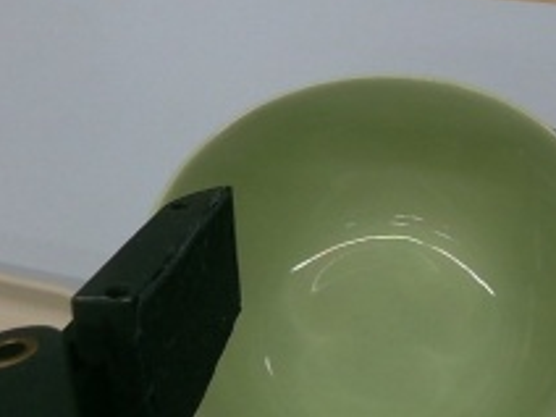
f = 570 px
Compute the depth of the point at <389, 368> in camera coordinates.
Answer: The range from the camera to the point at <389, 368> is 7.0 inches.
Compute the depth of the pale green bowl at <405, 276> in camera coordinates.
Answer: From the viewpoint of this photo, the pale green bowl at <405, 276> is 7.6 inches away.
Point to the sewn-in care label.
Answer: I can't spot any sewn-in care label.
Estimate how far the point at <455, 355> lies from the point at <64, 410> in the physical scene.
Answer: A string stretched from the point at <64, 410> to the point at <455, 355> would measure 5.7 inches.
